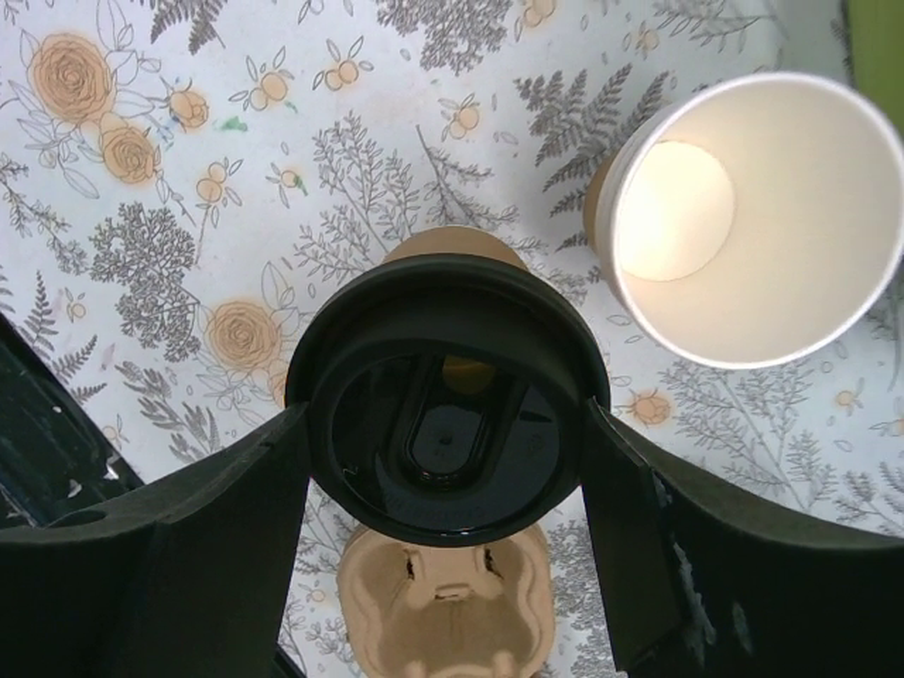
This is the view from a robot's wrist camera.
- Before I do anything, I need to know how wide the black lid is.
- 3 inches
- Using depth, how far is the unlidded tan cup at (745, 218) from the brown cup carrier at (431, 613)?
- 10 inches
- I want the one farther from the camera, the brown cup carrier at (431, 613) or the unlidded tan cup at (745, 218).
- the brown cup carrier
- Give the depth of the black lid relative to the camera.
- 5 inches
